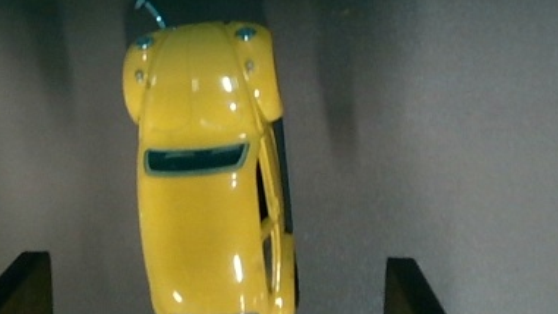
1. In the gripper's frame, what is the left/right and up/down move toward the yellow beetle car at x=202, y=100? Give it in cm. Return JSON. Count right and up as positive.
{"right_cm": -0.5, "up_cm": 5.4}
